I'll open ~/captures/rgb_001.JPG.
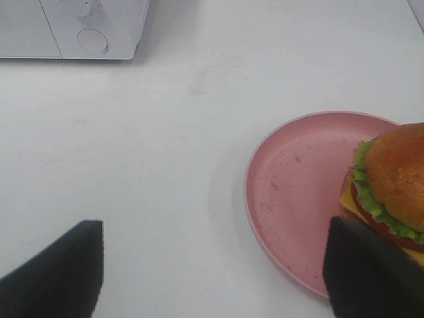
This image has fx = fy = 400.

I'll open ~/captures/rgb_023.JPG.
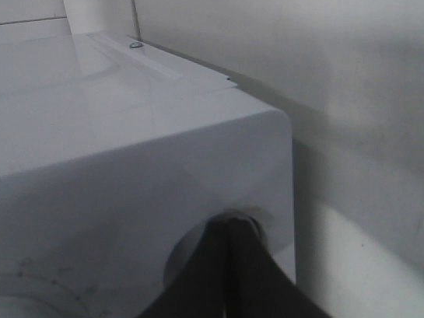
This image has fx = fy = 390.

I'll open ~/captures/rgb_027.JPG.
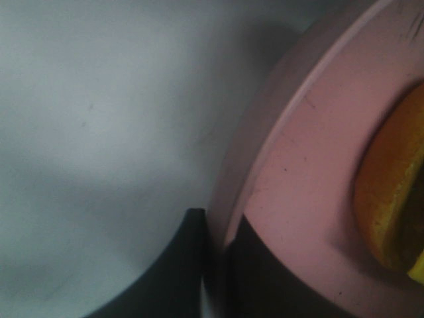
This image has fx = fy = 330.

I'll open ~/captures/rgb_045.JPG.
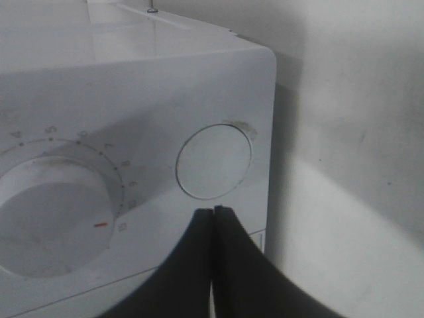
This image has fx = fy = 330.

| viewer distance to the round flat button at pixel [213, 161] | 13.9 centimetres |
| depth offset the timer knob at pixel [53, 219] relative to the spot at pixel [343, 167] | -3.4 centimetres |
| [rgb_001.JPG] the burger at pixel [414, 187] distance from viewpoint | 30.5 centimetres |
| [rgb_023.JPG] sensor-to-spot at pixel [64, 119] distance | 11.9 centimetres |
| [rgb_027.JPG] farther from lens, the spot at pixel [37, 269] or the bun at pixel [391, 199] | The spot at pixel [37, 269] |
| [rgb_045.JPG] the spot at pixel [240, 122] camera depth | 13.7 centimetres |
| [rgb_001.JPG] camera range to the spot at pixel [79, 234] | 10.4 centimetres |
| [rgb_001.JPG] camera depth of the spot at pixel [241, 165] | 42.9 centimetres |
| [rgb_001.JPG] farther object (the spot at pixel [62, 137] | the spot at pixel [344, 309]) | The spot at pixel [62, 137] |
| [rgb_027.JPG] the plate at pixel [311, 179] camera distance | 13.4 centimetres |
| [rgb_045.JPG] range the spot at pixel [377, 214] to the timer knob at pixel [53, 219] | 11.2 centimetres |
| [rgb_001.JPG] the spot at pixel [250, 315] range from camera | 33.9 centimetres |
